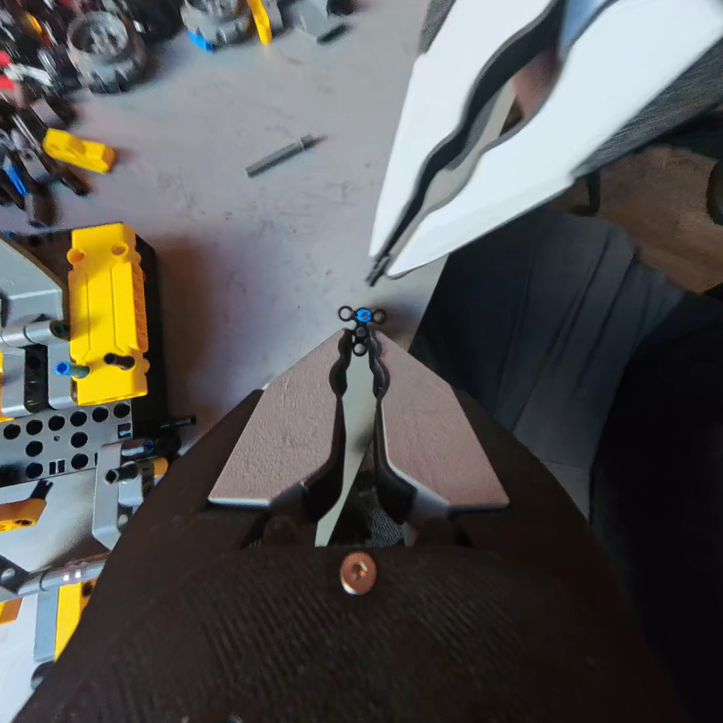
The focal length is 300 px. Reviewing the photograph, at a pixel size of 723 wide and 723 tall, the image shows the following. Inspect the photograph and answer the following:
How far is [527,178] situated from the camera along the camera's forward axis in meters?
0.09

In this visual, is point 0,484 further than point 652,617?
No

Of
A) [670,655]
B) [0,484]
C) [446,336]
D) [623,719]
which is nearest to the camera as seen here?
[623,719]

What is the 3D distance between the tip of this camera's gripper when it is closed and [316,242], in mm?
58

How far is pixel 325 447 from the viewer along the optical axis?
76 mm

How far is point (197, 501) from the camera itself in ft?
0.21

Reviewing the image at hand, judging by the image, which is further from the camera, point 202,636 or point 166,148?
point 166,148

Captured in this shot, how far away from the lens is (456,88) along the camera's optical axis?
0.09 meters

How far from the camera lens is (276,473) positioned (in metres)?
0.07

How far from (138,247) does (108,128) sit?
9.2 cm

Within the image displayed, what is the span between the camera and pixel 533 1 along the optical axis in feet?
0.27

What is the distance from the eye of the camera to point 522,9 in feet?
0.28

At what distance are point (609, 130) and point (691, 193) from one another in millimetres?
1470

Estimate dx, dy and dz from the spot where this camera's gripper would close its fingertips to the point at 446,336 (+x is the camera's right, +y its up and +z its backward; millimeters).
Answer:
(85, 10, -150)

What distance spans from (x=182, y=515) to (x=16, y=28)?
0.28m

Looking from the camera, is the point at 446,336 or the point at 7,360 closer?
the point at 7,360

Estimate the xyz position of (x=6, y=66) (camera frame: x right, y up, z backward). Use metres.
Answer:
(-0.199, 0.165, -0.170)

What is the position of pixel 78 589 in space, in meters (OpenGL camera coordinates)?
(-0.110, -0.089, -0.118)

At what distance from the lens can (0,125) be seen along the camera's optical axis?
0.16 metres

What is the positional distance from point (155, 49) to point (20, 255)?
0.17 metres

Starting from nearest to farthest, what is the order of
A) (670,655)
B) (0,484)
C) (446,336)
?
(0,484) → (670,655) → (446,336)

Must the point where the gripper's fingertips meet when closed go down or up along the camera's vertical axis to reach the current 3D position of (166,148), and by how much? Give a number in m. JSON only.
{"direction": "up", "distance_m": 0.106}

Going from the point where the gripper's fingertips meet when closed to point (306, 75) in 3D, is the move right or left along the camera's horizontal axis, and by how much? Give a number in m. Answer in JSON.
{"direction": "left", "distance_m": 0.033}

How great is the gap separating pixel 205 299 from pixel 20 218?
0.349 feet

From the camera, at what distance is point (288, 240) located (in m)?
0.17

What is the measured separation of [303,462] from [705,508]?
0.22 m

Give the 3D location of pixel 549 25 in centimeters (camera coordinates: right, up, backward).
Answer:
(5.4, 9.8, -8.8)
